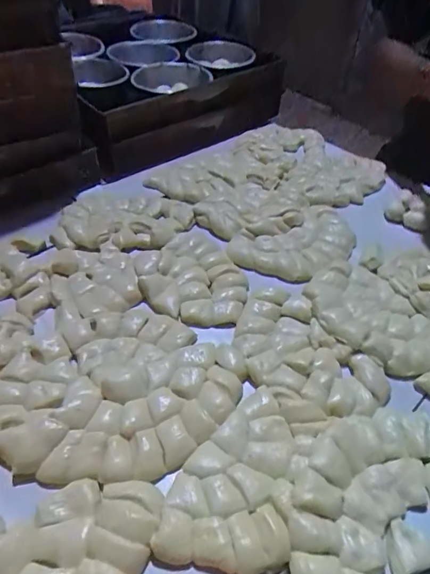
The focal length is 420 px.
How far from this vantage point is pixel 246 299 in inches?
21.81

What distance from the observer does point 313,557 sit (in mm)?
348

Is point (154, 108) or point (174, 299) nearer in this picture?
point (174, 299)

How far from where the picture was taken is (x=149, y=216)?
0.68 m

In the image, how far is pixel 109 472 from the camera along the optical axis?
0.39 metres

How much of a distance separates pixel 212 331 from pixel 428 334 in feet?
0.86

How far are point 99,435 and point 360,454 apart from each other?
0.26 m

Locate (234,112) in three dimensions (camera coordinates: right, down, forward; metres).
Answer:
(0.041, -0.363, 0.867)

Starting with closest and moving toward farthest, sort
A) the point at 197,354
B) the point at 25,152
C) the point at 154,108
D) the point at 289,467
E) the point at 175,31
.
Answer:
the point at 289,467
the point at 197,354
the point at 25,152
the point at 154,108
the point at 175,31

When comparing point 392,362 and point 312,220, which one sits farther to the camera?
point 312,220

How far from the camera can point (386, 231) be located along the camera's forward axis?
72.9cm

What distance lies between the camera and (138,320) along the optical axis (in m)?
0.52

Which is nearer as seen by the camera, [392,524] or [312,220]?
[392,524]

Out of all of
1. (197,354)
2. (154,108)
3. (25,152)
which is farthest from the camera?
(154,108)

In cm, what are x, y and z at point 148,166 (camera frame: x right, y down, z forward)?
(-12.3, -22.2, 77.1)

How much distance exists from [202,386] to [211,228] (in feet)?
0.94

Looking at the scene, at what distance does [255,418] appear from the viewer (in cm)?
43.3

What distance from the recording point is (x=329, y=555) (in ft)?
1.14

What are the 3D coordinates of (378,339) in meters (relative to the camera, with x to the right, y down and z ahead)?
(0.193, 0.063, 0.494)

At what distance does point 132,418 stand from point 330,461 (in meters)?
0.20

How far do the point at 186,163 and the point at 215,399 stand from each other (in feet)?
1.69

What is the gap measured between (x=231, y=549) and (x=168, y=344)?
0.22m

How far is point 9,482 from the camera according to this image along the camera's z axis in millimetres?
391
